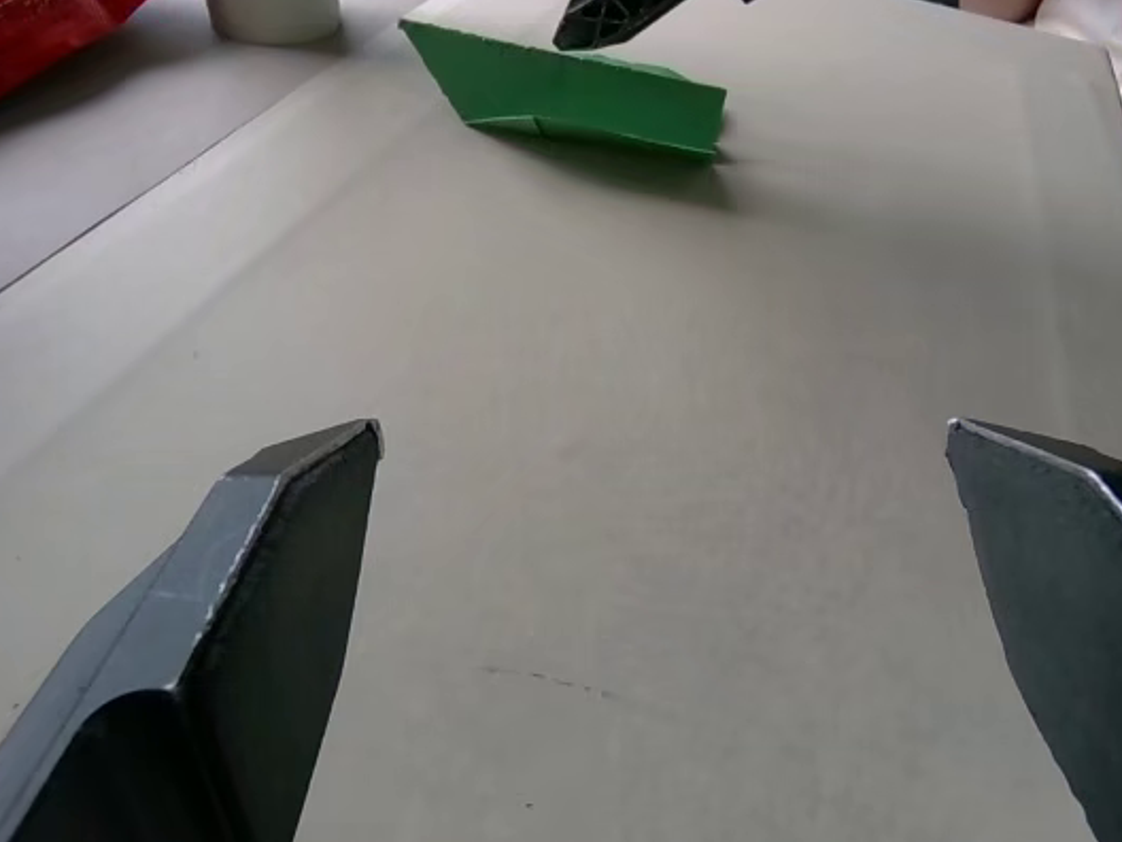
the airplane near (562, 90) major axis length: 12.9 centimeters
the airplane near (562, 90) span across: 3.4 centimeters
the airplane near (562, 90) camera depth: 34.9 centimeters
